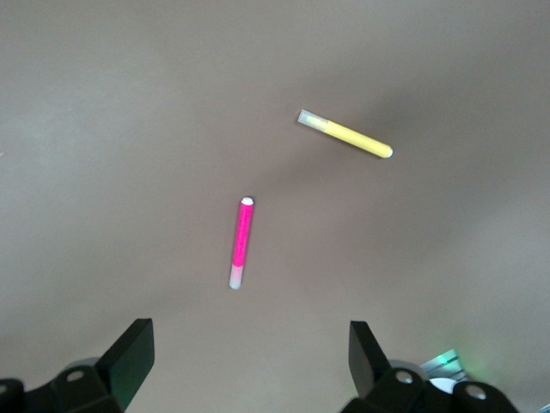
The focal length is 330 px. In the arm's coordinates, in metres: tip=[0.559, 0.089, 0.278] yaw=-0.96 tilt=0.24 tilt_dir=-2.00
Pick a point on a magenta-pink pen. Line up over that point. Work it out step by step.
Magenta-pink pen: pixel (247, 204)
Going straight down, the gripper lands at: (239, 186)
Offset right in the image ≈ 0.008 m
Offset up in the image ≈ -0.023 m
Image right, in the arm's axes = (cos(yaw), sin(yaw)) = (cos(-0.96), sin(-0.96)) = (0.574, -0.819)
Image up, in the arm's axes = (-sin(yaw), cos(yaw)) = (0.819, 0.574)
Move = offset right * image right + offset up * image up = 0.008 * (0.574, -0.819) + (-0.023) * (0.819, 0.574) = (-0.014, -0.020) m
Target = tip + move = (0.559, 0.089) + (-0.014, -0.020) = (0.545, 0.069) m
Distance to move = sqrt((-0.014)^2 + (-0.020)^2) = 0.024 m
Already lined up (within 0.02 m)? 0.024 >= 0.02, so no
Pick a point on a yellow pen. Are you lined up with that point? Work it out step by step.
Yellow pen: pixel (331, 128)
Going straight down, the gripper lands at: (239, 186)
Offset right in the image ≈ 0.115 m
Offset up in the image ≈ 0.071 m
Image right, in the arm's axes = (cos(yaw), sin(yaw)) = (cos(-0.96), sin(-0.96)) = (0.574, -0.819)
Image up, in the arm's axes = (-sin(yaw), cos(yaw)) = (0.819, 0.574)
Move = offset right * image right + offset up * image up = 0.115 * (0.574, -0.819) + 0.071 * (0.819, 0.574) = (0.124, -0.053) m
Target = tip + move = (0.559, 0.089) + (0.124, -0.053) = (0.683, 0.036) m
Distance to move = sqrt(0.124^2 + (-0.053)^2) = 0.135 m
Lined up (within 0.02 m)? 0.135 >= 0.02, so no
